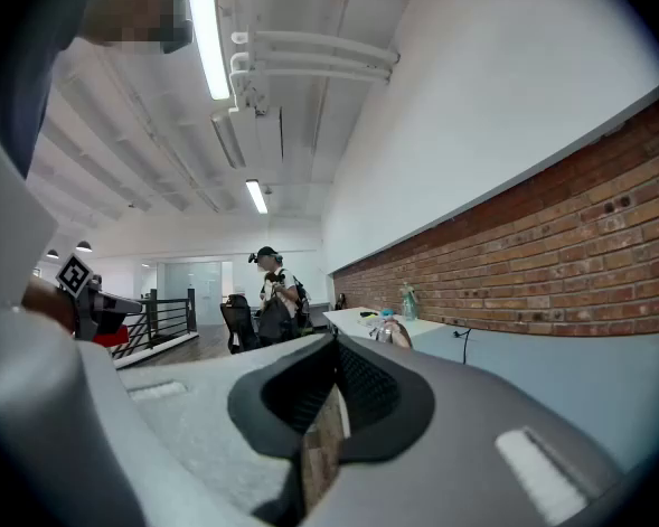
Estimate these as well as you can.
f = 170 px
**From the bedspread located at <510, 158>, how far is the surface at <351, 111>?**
can't see any bedspread

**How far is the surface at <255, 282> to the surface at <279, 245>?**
about 3.3ft

